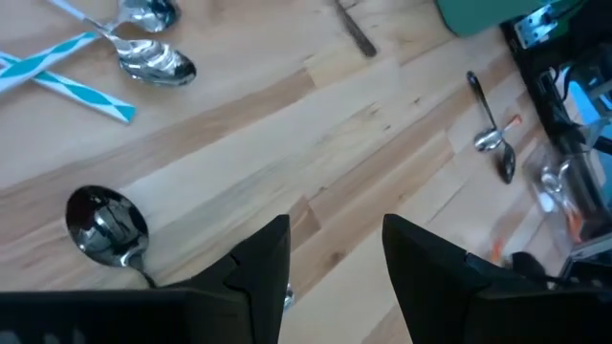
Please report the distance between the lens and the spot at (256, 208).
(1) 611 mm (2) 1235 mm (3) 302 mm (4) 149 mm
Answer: (3)
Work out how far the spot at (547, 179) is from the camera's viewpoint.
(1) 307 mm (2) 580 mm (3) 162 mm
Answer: (2)
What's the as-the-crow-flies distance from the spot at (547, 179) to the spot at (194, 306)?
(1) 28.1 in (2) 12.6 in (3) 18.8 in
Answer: (1)
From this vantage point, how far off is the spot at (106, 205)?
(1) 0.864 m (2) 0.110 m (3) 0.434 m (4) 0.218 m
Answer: (4)
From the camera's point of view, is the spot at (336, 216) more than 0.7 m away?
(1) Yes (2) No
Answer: (2)
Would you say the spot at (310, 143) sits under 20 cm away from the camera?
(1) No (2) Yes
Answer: (1)
